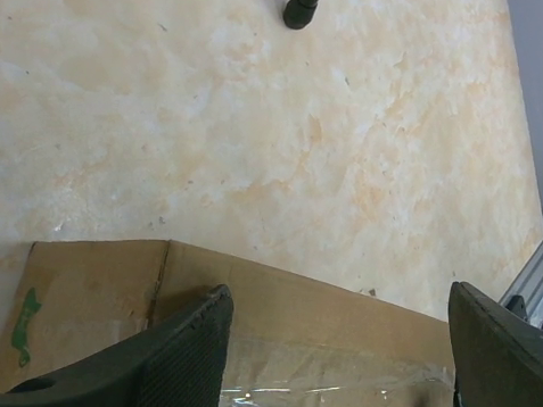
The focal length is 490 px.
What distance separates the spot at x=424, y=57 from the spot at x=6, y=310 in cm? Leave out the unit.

40.3

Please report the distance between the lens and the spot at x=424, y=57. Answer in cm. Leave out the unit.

46.8

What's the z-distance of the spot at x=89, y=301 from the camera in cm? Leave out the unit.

16.7

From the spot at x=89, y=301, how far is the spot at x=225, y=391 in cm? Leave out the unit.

5.4

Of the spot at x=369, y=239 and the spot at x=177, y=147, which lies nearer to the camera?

spot at x=177, y=147

